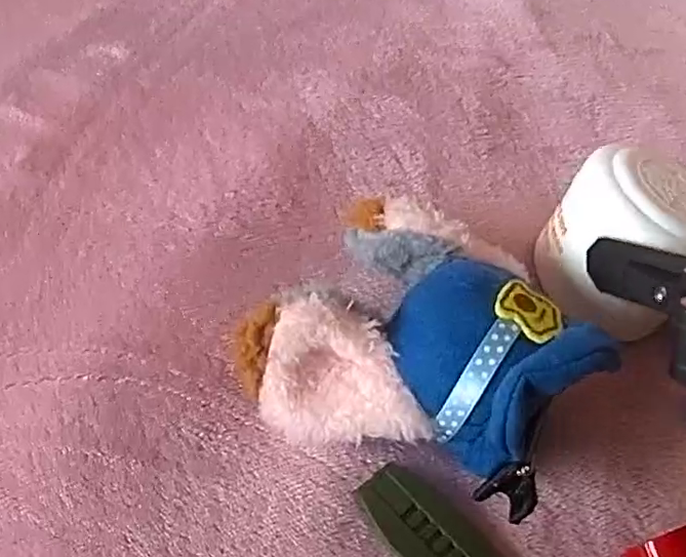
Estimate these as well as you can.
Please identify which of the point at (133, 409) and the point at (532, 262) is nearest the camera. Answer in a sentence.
It looks like the point at (133, 409) is nearer.
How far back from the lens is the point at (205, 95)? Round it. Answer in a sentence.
It's 10 inches away.
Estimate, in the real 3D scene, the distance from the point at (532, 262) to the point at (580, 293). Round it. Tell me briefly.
1 inch
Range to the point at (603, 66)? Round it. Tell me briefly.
12 inches.
